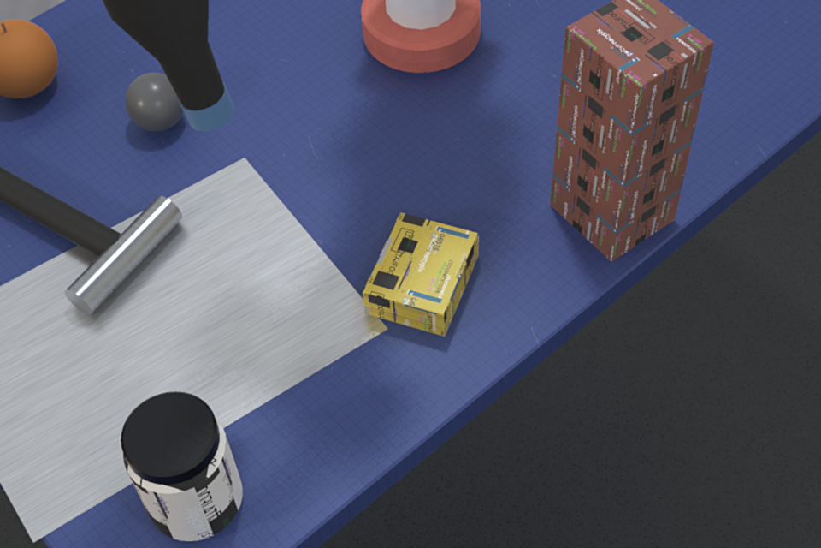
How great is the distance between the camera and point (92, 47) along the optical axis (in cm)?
112.6

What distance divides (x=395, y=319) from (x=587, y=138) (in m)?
0.20

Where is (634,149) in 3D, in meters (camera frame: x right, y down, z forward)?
(0.158, -0.088, 0.856)

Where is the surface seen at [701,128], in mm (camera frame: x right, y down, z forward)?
(249, -125, 1039)

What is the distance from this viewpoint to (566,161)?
0.94 m

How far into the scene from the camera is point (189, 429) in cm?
77.2

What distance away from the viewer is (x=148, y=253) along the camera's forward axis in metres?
0.97

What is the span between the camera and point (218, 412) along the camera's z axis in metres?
0.89

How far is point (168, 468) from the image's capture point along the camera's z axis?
75.7 cm

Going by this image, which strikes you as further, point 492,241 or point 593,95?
point 492,241

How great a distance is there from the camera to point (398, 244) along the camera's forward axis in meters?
0.94

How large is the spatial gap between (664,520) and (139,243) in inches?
33.10

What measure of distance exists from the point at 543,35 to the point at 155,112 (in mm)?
358

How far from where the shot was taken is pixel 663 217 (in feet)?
3.16

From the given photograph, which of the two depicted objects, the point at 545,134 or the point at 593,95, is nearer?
the point at 593,95

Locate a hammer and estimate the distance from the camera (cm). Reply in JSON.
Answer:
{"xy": [92, 236], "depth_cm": 96.4}

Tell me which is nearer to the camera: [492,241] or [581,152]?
[581,152]

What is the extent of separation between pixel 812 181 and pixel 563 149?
1.03 metres
